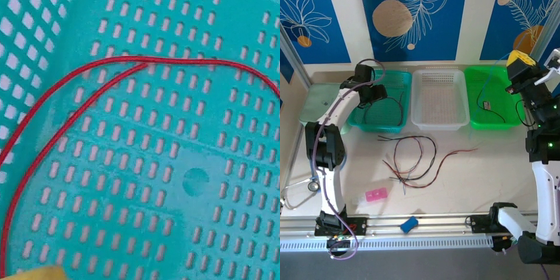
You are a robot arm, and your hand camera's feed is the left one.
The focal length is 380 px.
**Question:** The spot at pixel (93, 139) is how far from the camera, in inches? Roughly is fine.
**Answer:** 9 inches

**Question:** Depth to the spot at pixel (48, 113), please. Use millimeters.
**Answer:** 226 millimeters

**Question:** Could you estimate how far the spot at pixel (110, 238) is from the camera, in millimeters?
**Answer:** 222 millimeters

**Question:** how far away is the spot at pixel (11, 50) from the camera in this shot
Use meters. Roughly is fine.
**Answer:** 0.18 meters

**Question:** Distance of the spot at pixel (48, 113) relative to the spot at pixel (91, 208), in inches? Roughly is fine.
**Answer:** 2 inches

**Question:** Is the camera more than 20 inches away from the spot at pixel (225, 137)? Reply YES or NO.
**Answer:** NO

